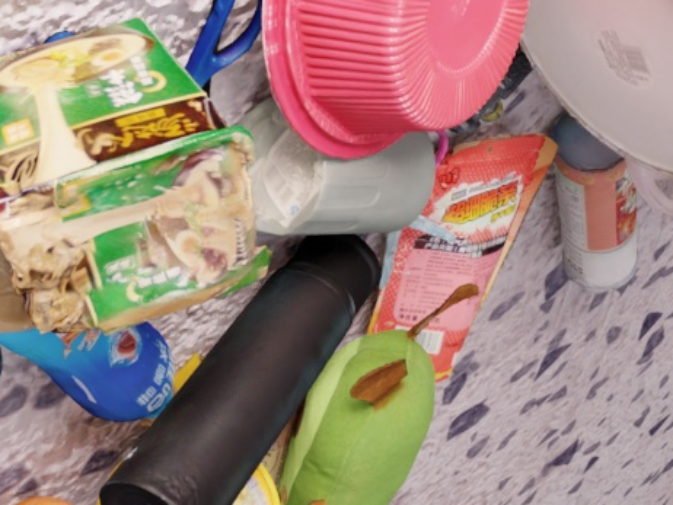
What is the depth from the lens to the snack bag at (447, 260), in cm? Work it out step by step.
Edges: (550, 140), (435, 374)
True span across the view: about 20.1 cm
Span in the image = sqrt((550 - 435)^2 + (374 - 140)^2) = 261 px
Focal length: about 1340 px
Distance from the camera = focal length * true span / span in the image = 1340 * 20.1 / 261 = 103.2 cm
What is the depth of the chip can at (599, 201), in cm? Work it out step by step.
Edges: (565, 112), (588, 290)
True span across the view: about 15.5 cm
Span in the image = sqrt((588 - 565)^2 + (290 - 112)^2) = 179 px
Distance from the camera = focal length * true span / span in the image = 1340 * 15.5 / 179 = 116.0 cm
